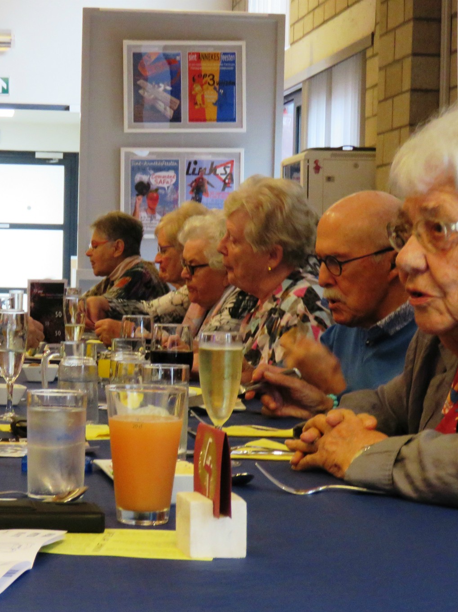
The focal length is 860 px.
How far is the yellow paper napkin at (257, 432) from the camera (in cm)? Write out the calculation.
Edges: (223, 430), (293, 432)
True size: about 13.2 cm
Size in the image = sqrt((293 - 223)^2 + (432 - 430)^2) = 70 px
Depth = focal length * true size / size in the image = 860 * 13.2 / 70 = 162.2 cm
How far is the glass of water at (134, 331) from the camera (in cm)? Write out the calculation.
Edges: (147, 314), (147, 350)
True size: about 9.3 cm
Size in the image = 350 - 314 = 36 px
Depth = focal length * true size / size in the image = 860 * 9.3 / 36 = 222.2 cm
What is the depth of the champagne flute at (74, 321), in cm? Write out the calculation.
Edges: (74, 295), (74, 341)
True size: about 17.5 cm
Size in the image = 341 - 295 = 46 px
Depth = focal length * true size / size in the image = 860 * 17.5 / 46 = 327.2 cm
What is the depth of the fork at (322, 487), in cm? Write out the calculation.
Edges: (255, 463), (384, 494)
True size: about 17.8 cm
Size in the image = sqrt((384 - 255)^2 + (494 - 463)^2) = 133 px
Depth = focal length * true size / size in the image = 860 * 17.8 / 133 = 115.1 cm
